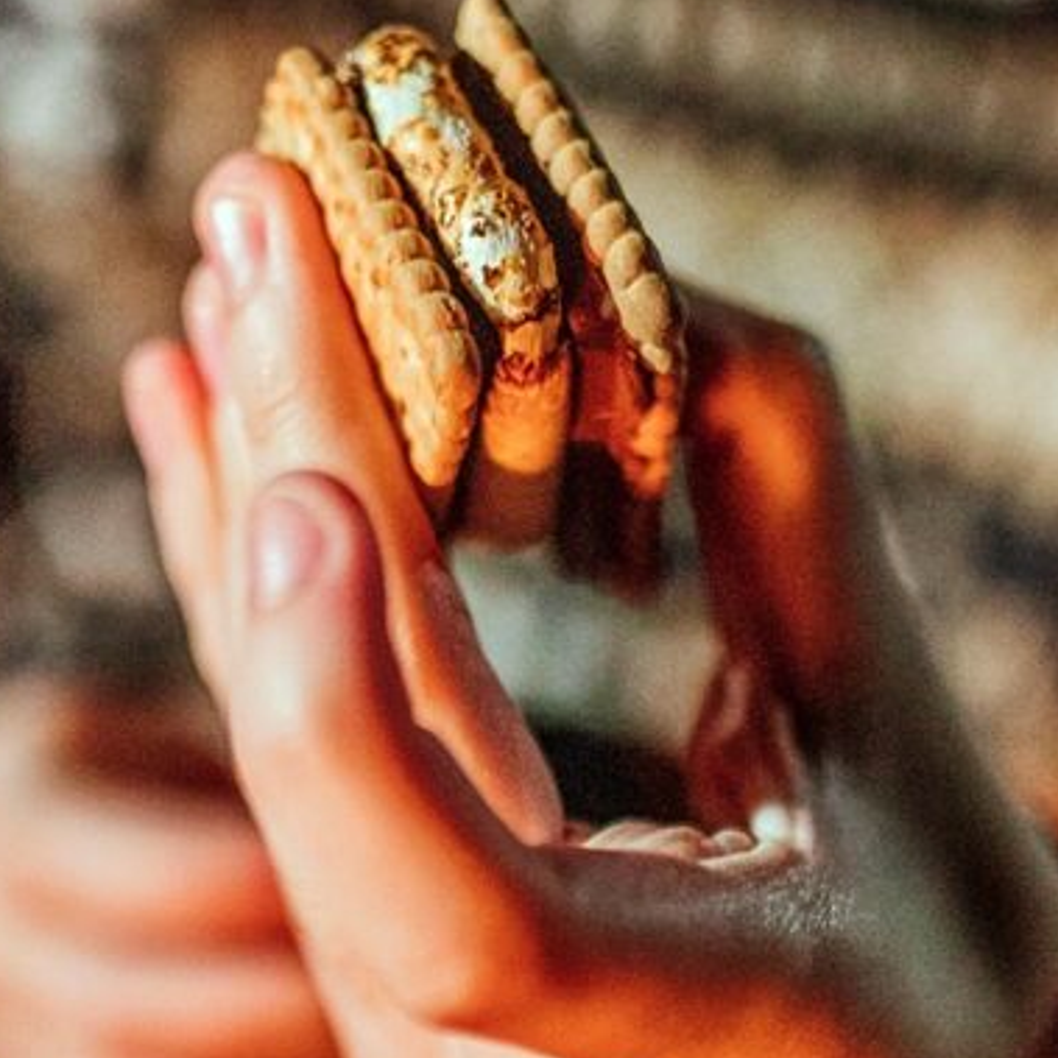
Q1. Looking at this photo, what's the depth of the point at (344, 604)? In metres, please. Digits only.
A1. 0.234

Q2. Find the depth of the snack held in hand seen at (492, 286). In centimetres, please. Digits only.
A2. 24.7

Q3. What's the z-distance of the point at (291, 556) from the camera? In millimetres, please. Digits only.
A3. 237

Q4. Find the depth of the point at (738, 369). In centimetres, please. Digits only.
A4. 27.7

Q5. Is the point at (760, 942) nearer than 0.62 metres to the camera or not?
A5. yes

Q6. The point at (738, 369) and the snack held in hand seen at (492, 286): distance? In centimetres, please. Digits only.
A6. 3.9

